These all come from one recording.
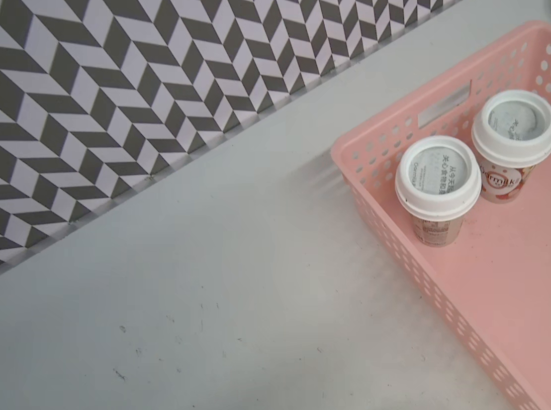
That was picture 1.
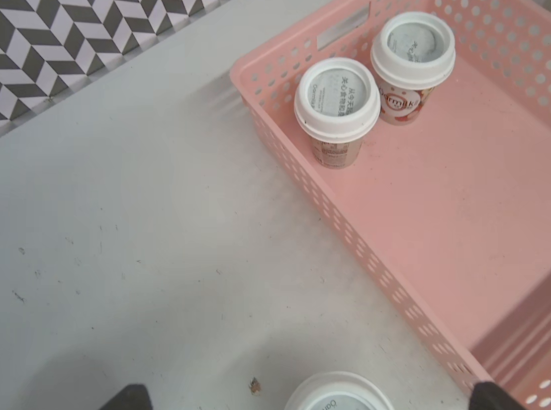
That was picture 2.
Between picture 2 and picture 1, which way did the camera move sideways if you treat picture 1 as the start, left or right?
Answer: right
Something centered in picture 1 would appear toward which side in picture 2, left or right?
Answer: left
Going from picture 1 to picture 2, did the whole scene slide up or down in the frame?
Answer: up
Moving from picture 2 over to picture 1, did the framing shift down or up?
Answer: up
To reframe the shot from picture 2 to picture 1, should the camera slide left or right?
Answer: left
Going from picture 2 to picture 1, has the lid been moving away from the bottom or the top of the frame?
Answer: the top
